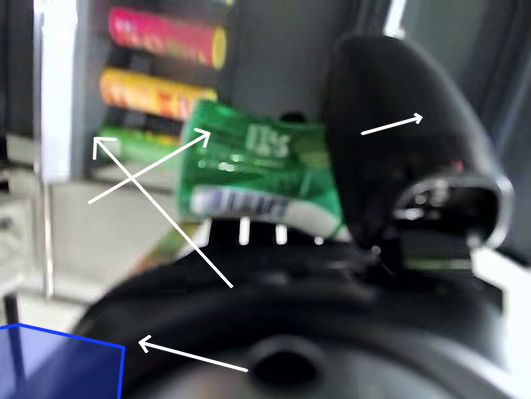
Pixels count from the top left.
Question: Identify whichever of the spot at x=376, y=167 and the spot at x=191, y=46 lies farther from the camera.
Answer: The spot at x=191, y=46, I'd say.

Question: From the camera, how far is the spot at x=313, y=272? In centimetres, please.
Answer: About 6 centimetres from the camera.

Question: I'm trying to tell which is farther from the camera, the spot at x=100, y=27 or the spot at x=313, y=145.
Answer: Probably the spot at x=100, y=27.

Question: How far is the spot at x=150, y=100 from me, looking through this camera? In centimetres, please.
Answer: It's 44 centimetres away.

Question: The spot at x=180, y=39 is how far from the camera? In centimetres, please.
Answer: Close to 41 centimetres.

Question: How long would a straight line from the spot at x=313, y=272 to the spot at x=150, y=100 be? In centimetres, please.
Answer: I get 47 centimetres.

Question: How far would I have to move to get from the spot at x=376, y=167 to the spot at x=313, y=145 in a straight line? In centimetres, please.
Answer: That's roughly 3 centimetres.

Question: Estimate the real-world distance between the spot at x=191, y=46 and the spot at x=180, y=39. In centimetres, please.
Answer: ~2 centimetres

